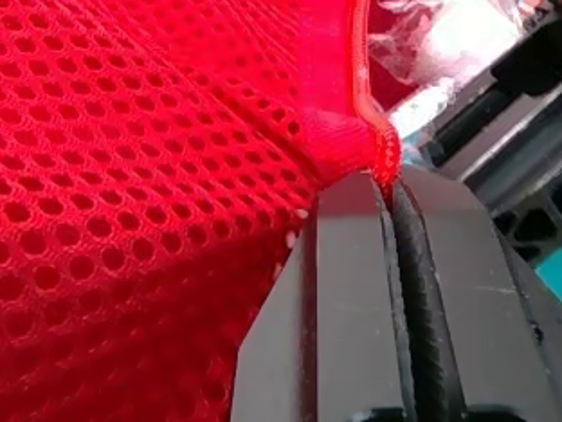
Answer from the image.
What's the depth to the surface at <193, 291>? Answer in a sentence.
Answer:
The camera is 9.8 cm from the surface at <193, 291>.
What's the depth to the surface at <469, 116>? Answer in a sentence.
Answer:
The camera is 13.3 cm from the surface at <469, 116>.
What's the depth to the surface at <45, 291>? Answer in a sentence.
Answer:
The camera is 8.8 cm from the surface at <45, 291>.
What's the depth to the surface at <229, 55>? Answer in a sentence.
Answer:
The camera is 13.8 cm from the surface at <229, 55>.
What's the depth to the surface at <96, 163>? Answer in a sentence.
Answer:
The camera is 10.4 cm from the surface at <96, 163>.
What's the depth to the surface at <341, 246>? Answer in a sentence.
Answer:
The camera is 7.4 cm from the surface at <341, 246>.
